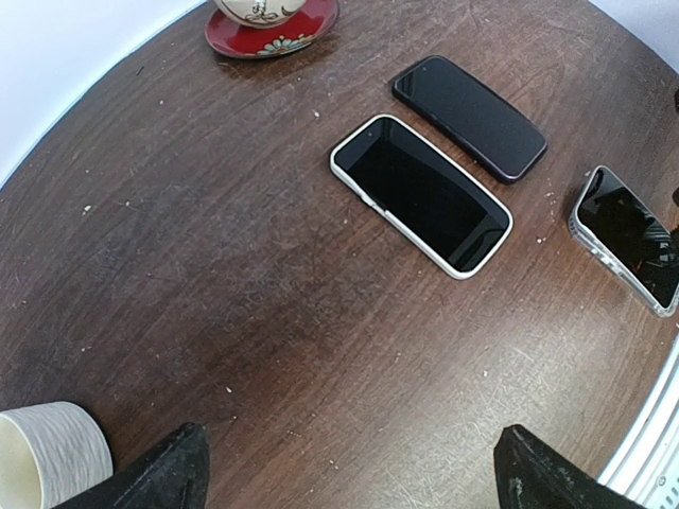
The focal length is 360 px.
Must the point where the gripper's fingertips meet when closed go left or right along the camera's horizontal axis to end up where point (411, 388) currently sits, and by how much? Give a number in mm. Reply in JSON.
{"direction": "right", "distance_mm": 44}

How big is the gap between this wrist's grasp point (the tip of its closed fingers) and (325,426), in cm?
16.5

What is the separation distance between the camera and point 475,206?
0.901 ft

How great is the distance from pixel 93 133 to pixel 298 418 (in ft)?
1.241

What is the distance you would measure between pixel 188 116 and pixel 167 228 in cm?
12.5

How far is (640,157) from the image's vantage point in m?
0.301

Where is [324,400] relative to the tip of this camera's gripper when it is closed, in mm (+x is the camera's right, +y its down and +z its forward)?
(-19, 45, 155)

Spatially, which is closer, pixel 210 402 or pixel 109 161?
pixel 210 402

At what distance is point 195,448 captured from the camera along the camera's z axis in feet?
0.286

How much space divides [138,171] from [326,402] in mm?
278

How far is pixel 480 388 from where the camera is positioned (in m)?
0.248

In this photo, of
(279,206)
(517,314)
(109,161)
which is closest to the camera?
(517,314)

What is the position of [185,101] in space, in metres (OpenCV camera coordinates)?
(-0.174, -0.174, 0.325)

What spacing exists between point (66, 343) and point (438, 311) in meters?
0.337

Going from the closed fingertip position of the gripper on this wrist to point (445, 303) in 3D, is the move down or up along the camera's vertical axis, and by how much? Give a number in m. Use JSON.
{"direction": "up", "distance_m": 0.024}

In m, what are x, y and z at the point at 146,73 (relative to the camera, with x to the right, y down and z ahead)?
(-0.244, -0.232, 0.343)

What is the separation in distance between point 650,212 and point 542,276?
147 mm

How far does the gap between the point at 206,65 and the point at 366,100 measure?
19.2 cm

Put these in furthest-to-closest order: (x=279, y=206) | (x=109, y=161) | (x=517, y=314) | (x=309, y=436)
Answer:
(x=109, y=161)
(x=279, y=206)
(x=517, y=314)
(x=309, y=436)

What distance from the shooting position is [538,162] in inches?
11.72

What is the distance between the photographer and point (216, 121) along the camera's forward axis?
316 millimetres

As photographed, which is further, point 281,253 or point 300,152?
point 300,152

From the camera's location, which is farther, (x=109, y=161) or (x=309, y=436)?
(x=109, y=161)

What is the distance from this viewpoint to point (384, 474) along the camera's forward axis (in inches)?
9.15

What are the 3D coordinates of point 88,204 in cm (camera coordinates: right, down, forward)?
(-26.7, -6.3, 29.7)

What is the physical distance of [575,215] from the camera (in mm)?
272

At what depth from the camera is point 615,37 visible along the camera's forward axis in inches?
14.19
